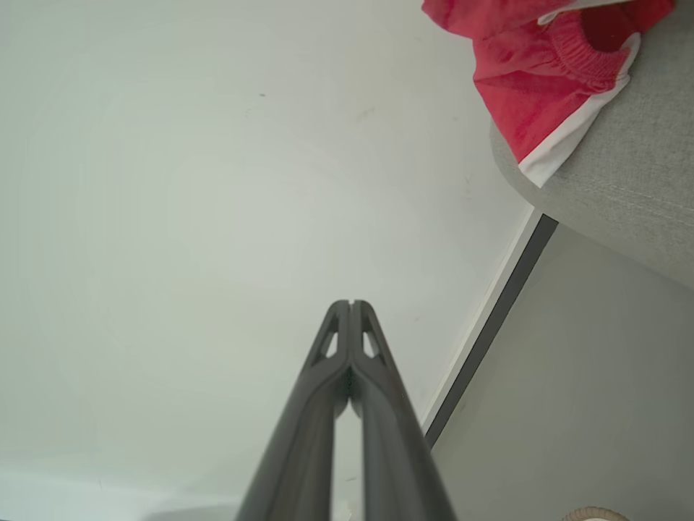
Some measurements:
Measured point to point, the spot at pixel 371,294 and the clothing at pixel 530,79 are 52.8 cm apart.
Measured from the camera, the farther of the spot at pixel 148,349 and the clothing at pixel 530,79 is the spot at pixel 148,349.
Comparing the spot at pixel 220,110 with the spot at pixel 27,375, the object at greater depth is the spot at pixel 27,375.
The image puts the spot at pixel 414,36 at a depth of 56.1 cm.
